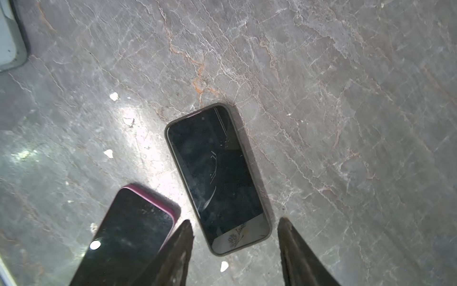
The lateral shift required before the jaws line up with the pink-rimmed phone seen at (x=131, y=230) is 4 in left.
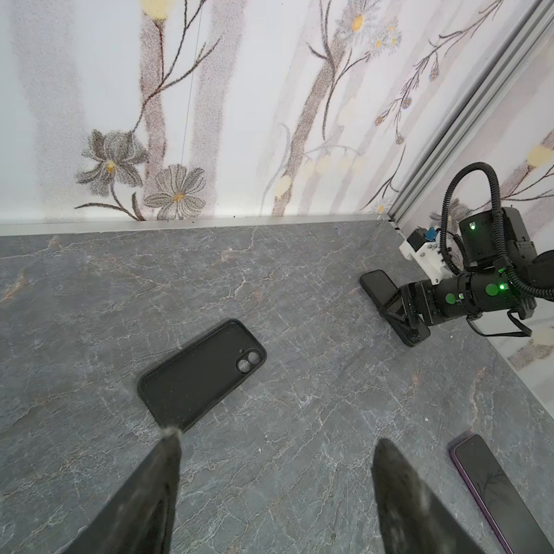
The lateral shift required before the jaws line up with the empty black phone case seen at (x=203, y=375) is 3 in left.
